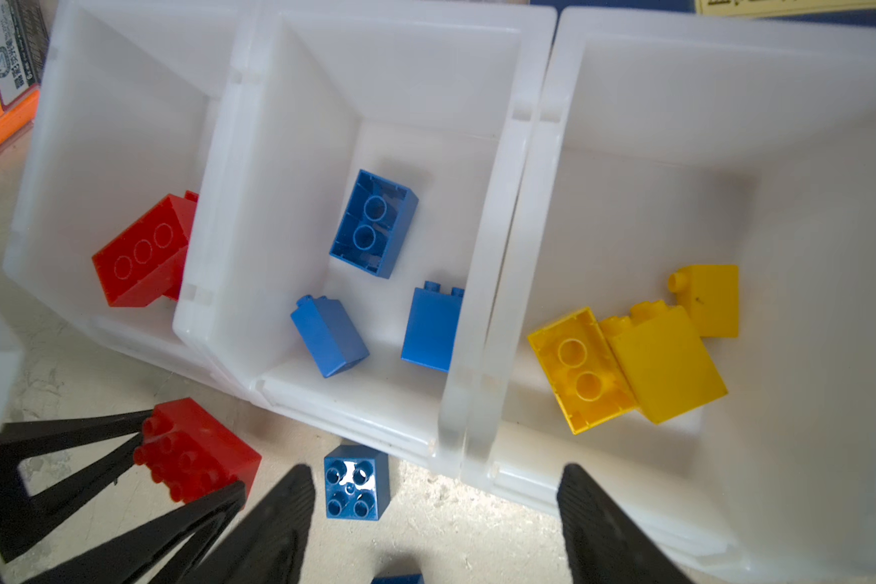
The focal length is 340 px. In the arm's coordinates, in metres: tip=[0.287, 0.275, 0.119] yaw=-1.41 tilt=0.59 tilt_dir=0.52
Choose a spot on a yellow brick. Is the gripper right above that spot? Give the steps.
Yellow brick: at (590, 386)
Going straight down, the gripper lands at: (450, 454)
Gap right in the picture ~ 0.058 m
Gap up in the picture ~ 0.016 m
Picture right, in the arm's axes = (cos(yaw), sin(yaw)) = (cos(-1.41), sin(-1.41)) = (0.160, -0.987)
Picture up, in the arm's axes = (-sin(yaw), cos(yaw)) = (0.987, 0.160)
Move = gap right * picture right + gap up * picture up = 0.058 * (0.160, -0.987) + 0.016 * (0.987, 0.160) = (0.025, -0.055) m
Target = tip + move = (0.287, 0.275) + (0.025, -0.055) = (0.312, 0.220) m
Distance to move = sqrt(0.025**2 + (-0.055)**2) = 0.060 m
Lined up (within 0.02 m)? 0.060 >= 0.02, so no
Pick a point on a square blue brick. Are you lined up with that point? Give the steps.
Square blue brick: at (357, 466)
Going straight down, the gripper lands at: (450, 454)
Gap right in the picture ~ -0.064 m
Gap up in the picture ~ -0.030 m
Picture right, in the arm's axes = (cos(yaw), sin(yaw)) = (cos(-1.41), sin(-1.41)) = (0.160, -0.987)
Picture up, in the arm's axes = (-sin(yaw), cos(yaw)) = (0.987, 0.160)
Move = gap right * picture right + gap up * picture up = -0.064 * (0.160, -0.987) + (-0.030) * (0.987, 0.160) = (-0.040, 0.058) m
Target = tip + move = (0.287, 0.275) + (-0.040, 0.058) = (0.247, 0.333) m
Distance to move = sqrt((-0.040)**2 + 0.058**2) = 0.070 m
Lined up (within 0.02 m)? 0.070 >= 0.02, so no
